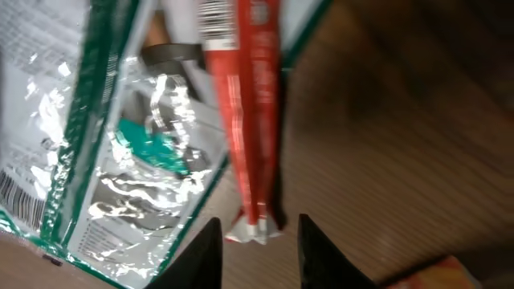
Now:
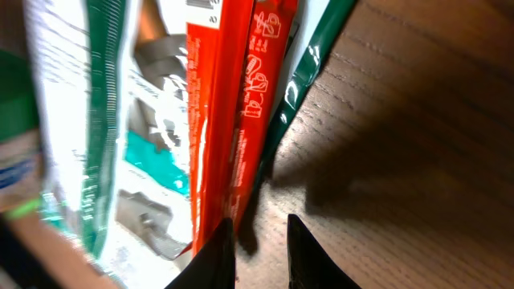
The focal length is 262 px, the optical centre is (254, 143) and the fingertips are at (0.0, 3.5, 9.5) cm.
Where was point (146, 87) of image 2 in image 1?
[148, 82]
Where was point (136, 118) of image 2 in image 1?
[133, 108]
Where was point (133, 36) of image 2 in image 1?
[140, 41]
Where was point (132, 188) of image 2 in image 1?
[116, 170]
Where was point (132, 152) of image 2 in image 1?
[124, 138]
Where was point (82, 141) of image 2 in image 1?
[59, 127]
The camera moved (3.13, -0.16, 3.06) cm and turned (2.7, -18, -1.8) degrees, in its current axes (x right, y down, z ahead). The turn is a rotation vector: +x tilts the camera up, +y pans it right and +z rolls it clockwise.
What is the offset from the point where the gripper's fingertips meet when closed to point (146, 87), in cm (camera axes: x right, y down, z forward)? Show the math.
Same point in image 1: (148, 82)
Lens distortion: small
Corrected for the turn = (148, 82) rotated by (-2.7, 18, 1.8) degrees = (238, 97)
Parallax in x = 238 - 146 = 92 px
Pixels from centre = 238 - 254 = -16 px
Depth = (focal length · move right - pixels from centre · move ahead) / parallax = (262 · 3.13 - (-16) · 3.06) / 92 = (820.06 - (-48.96)) / 92 = 869.02 / 92 = 9.4 cm
Right of the camera = (x - centre x) · depth / focal length = (146 - 254) · 9.4 / 262 = -3.9 cm
Down from the camera = (y - centre y) · depth / focal length = (87 - 143) · 9.4 / 262 = -2.0 cm
Offset = (right, down, depth) - fingertips = (-3.9, -2.0, 9.4) - (0.0, 3.5, 9.5) = (-3.9, -5.5, -0.1) cm
Between the fingers? no
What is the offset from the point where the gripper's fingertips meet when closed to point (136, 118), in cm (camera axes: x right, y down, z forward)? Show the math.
Same point in image 1: (133, 108)
Lens distortion: small
Corrected for the turn = (133, 108) rotated by (-2.7, 18, 1.8) degrees = (224, 121)
Parallax in x = 224 - 136 = 88 px
Pixels from centre = 224 - 254 = -30 px
Depth = (focal length · move right - pixels from centre · move ahead) / parallax = (262 · 3.13 - (-30) · 3.06) / 88 = (820.06 - (-91.8)) / 88 = 911.86 / 88 = 10.4 cm
Right of the camera = (x - centre x) · depth / focal length = (136 - 254) · 10.4 / 262 = -4.7 cm
Down from the camera = (y - centre y) · depth / focal length = (118 - 143) · 10.4 / 262 = -1.0 cm
Offset = (right, down, depth) - fingertips = (-4.7, -1.0, 10.4) - (0.0, 3.5, 9.5) = (-4.7, -4.5, 0.9) cm
Between the fingers? no
